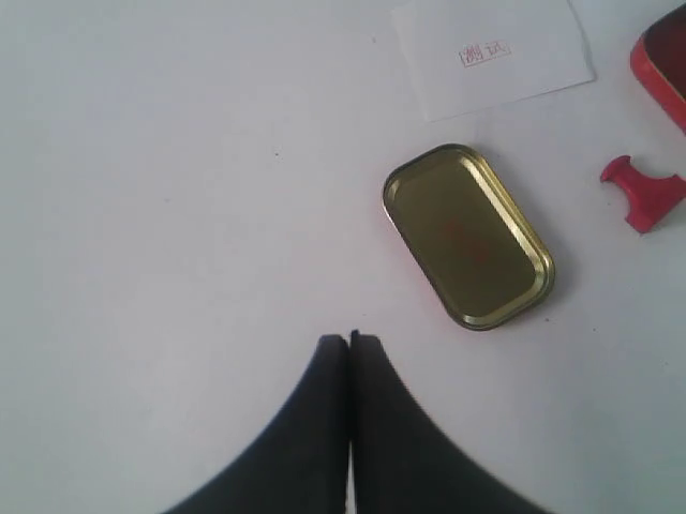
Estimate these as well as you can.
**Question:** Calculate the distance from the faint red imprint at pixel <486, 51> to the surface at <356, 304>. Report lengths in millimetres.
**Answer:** 230 mm

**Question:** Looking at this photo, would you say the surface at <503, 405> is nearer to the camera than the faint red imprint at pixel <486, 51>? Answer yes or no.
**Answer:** yes

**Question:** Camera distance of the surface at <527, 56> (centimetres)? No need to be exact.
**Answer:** 42 cm

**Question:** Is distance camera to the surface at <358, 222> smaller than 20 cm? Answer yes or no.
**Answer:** no

